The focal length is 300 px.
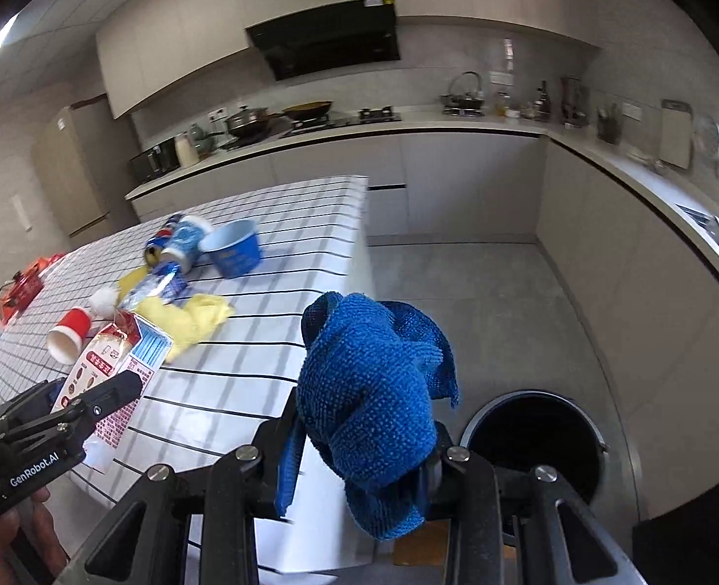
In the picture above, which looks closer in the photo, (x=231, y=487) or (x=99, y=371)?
(x=231, y=487)

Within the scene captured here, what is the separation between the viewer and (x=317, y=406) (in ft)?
0.271

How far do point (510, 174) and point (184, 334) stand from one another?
70.18 inches

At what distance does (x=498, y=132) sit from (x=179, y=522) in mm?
1815

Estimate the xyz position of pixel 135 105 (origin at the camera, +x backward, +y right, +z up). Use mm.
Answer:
(-1495, -1674, 1491)

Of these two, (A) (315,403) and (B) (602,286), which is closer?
(A) (315,403)

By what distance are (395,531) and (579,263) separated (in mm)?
1588

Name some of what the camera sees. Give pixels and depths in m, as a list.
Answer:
- round dark trash bin (539,451): 0.422 m
- carton (101,367): 0.134 m
- blue cloth (372,387): 0.078 m

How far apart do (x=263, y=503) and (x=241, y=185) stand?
6.391ft

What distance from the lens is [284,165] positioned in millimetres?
1624

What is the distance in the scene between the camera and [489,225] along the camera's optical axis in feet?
5.744

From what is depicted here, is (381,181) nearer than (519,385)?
No

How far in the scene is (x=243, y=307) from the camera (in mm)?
322

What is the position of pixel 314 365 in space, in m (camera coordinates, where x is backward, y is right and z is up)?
(-0.086, -0.013, -0.022)

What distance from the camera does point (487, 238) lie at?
5.948ft

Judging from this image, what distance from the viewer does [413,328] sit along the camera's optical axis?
0.369 ft

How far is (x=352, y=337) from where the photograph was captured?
8.9cm

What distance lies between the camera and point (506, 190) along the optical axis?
1.573 meters
